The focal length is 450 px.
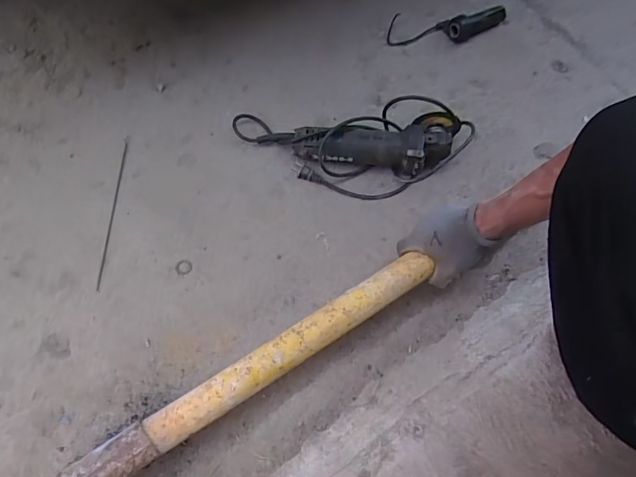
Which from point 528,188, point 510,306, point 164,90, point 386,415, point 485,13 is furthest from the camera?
point 485,13

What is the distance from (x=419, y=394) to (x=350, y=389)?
97 mm

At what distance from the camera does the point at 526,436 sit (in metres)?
0.581

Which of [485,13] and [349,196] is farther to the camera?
[485,13]

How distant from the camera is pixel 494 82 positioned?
0.931m

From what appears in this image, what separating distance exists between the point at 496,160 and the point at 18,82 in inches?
36.66

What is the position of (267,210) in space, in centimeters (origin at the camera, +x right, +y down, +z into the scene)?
(-8.8, -4.8, 76.8)

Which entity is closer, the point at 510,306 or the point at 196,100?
the point at 510,306

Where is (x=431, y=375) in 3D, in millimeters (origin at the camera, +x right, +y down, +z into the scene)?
(163, 198, 644)

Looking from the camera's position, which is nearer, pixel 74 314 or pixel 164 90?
pixel 74 314

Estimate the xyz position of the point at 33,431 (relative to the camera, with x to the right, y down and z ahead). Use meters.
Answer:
(-0.398, 0.270, 0.600)

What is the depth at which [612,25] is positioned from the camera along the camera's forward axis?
3.479 ft

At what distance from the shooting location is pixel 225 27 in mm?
927

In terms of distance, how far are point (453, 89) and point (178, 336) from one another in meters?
0.691

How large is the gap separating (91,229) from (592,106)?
97.6 centimetres

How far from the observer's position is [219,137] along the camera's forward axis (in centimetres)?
82.7

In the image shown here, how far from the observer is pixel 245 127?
2.691 feet

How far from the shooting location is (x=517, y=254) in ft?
2.528

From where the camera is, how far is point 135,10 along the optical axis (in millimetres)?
914

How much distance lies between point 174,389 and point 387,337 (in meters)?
0.326

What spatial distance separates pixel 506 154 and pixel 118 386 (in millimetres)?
778

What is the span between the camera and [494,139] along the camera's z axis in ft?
2.858

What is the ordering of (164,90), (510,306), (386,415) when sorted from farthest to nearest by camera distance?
(164,90) > (510,306) > (386,415)
